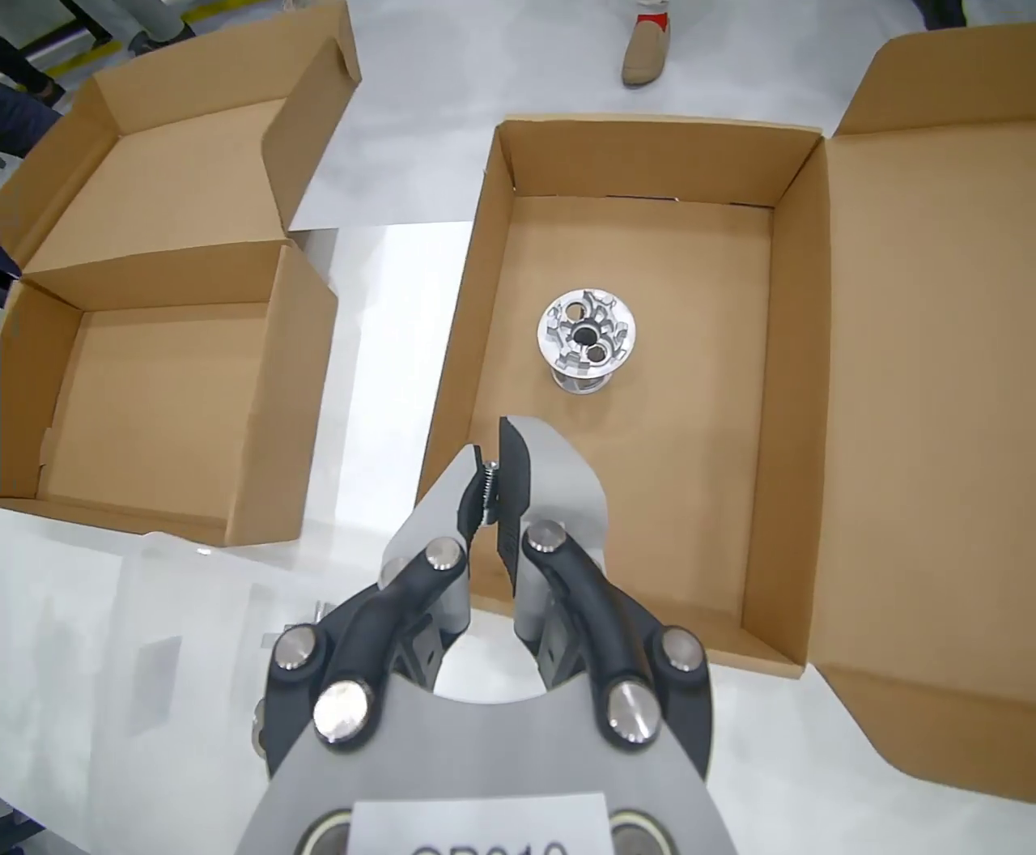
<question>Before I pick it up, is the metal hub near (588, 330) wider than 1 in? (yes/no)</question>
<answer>yes</answer>
